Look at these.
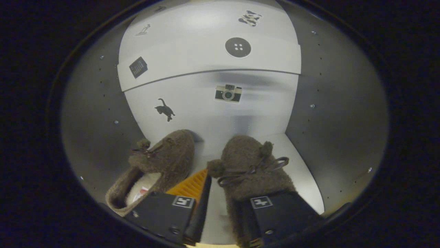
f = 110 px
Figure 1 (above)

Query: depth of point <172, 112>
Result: Approximately 8.1 inches.
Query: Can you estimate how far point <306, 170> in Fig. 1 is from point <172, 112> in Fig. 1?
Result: Approximately 11.5 inches.
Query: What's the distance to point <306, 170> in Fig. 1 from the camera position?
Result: Approximately 6.2 inches.
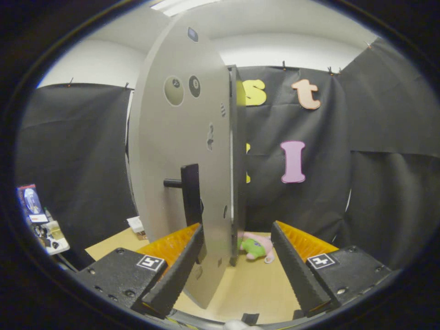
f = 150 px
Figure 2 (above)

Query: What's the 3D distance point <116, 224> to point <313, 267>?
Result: Approximately 60.8 inches.
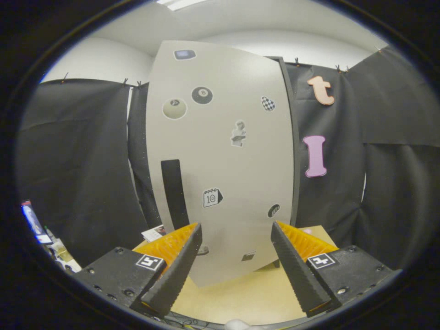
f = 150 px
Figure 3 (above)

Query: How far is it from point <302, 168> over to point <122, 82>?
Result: Approximately 72.7 inches.
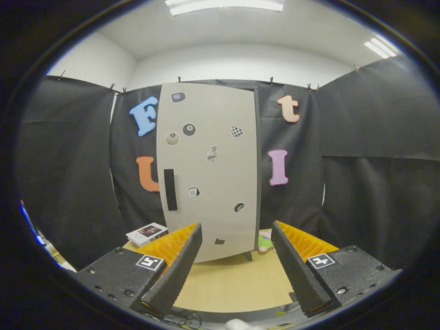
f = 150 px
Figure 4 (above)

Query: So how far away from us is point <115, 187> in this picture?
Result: Approximately 44.1 inches.
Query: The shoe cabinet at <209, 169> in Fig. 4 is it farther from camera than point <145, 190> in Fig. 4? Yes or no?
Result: No.
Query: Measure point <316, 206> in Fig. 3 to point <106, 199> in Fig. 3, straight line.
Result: Approximately 65.1 inches.
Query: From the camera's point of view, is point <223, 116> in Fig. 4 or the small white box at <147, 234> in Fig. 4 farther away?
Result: The small white box at <147, 234> in Fig. 4.
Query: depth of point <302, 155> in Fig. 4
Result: Approximately 47.6 inches.
